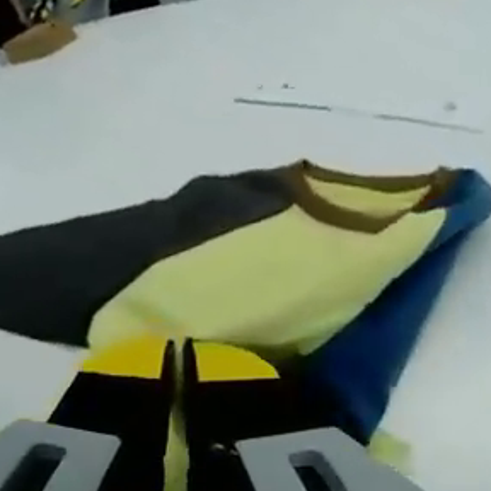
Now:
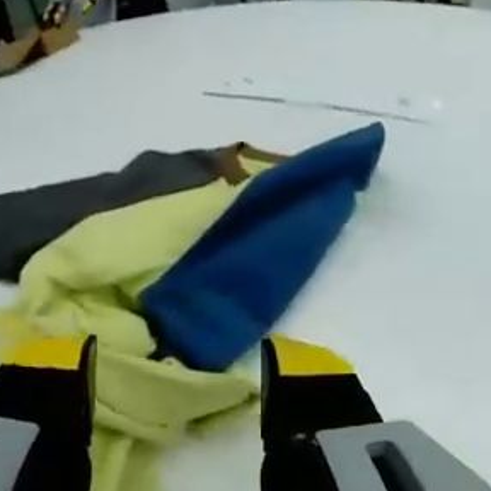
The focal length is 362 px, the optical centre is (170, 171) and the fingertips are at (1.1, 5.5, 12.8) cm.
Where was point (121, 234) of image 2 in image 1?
[201, 281]
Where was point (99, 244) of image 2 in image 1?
[178, 295]
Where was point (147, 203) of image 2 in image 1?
[219, 241]
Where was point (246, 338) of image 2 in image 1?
[379, 399]
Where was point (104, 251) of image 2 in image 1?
[186, 302]
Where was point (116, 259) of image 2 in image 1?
[203, 312]
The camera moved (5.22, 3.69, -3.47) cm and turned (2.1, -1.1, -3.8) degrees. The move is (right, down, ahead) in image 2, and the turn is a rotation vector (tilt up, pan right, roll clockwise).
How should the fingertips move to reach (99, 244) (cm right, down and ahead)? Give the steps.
Same point in image 1: (178, 295)
Lens distortion: small
Corrected for the turn = (178, 295) rotated by (-2.1, 1.1, 3.8) degrees = (176, 311)
Parallax in x = 176 - 99 = 77 px
Pixels from centre = 176 - 170 = 6 px
Depth = (focal length * move right - pixels from centre * move ahead) / parallax = (362 * 5.22 - 6 * (-3.47)) / 77 = (1889.64 - (-20.82)) / 77 = 1910.46 / 77 = 24.8 cm
Right of the camera ~ -5.0 cm
Down from the camera ~ 5.2 cm
Offset = (right, down, depth) - fingertips = (-5.0, 5.2, 24.8) - (1.1, 5.5, 12.8) = (-6.1, -0.3, 12.0) cm
Between the fingers? no
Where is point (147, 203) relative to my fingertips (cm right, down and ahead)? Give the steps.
Same point in image 1: (219, 241)
Lens distortion: small
Corrected for the turn = (219, 241) rotated by (-2.1, 1.1, 3.8) degrees = (221, 258)
Parallax in x = 221 - 147 = 74 px
Pixels from centre = 221 - 170 = 51 px
Depth = (focal length * move right - pixels from centre * move ahead) / parallax = (362 * 5.22 - 51 * (-3.47)) / 74 = (1889.64 - (-176.97)) / 74 = 2066.61 / 74 = 27.9 cm
Right of the camera = (x - centre x) * depth / focal length = (147 - 170) * 27.9 / 362 = -1.8 cm
Down from the camera = (y - centre y) * depth / focal length = (203 - 171) * 27.9 / 362 = 2.5 cm
Offset = (right, down, depth) - fingertips = (-1.8, 2.5, 27.9) - (1.1, 5.5, 12.8) = (-2.9, -3.0, 15.1) cm
Between the fingers? no
